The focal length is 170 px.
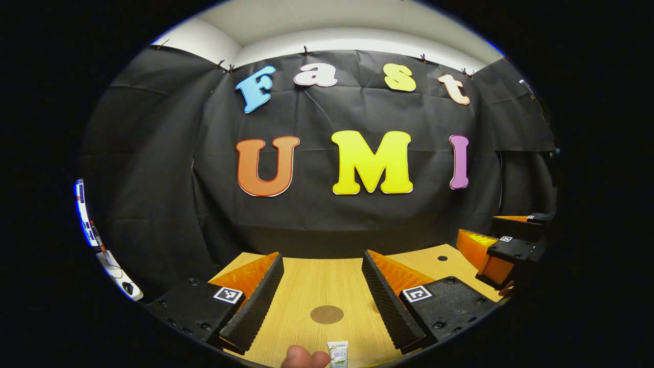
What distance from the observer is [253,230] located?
22.05 inches

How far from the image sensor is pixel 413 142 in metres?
0.643

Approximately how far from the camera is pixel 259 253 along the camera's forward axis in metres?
0.562

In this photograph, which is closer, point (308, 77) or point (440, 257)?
point (440, 257)

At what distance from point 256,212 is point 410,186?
61.7 centimetres

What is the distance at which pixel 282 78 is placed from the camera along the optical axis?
2.414 feet

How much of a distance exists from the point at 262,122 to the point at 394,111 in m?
0.641

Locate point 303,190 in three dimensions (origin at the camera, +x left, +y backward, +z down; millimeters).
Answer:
(81, -583, 15)

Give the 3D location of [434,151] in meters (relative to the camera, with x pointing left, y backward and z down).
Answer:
(-0.508, -0.634, -0.194)

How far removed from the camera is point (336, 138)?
2.071 feet

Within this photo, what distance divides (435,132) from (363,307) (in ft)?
2.822

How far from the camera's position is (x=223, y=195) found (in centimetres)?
58.5

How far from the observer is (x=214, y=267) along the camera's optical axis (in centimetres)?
57.4

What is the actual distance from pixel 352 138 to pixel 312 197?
0.311 meters

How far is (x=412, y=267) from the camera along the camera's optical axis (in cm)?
46.7

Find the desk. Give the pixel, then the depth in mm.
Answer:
(306, 286), 382 mm
